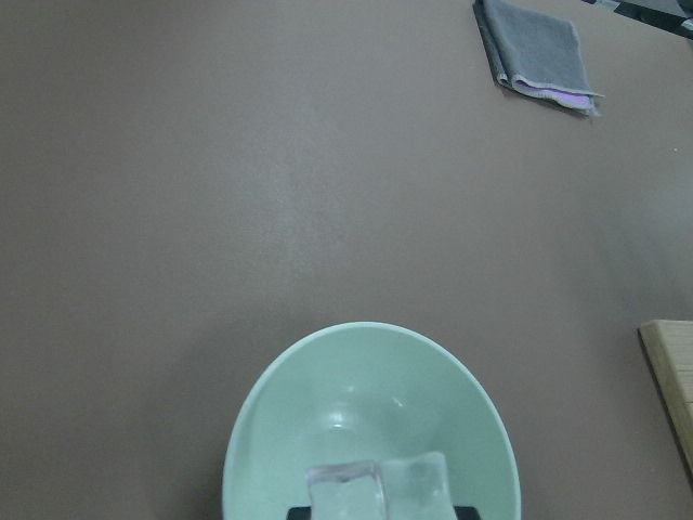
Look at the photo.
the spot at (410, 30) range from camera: 443 mm
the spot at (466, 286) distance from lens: 336 mm
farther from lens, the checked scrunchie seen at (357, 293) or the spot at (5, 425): no checked scrunchie in this image
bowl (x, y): (357, 390)
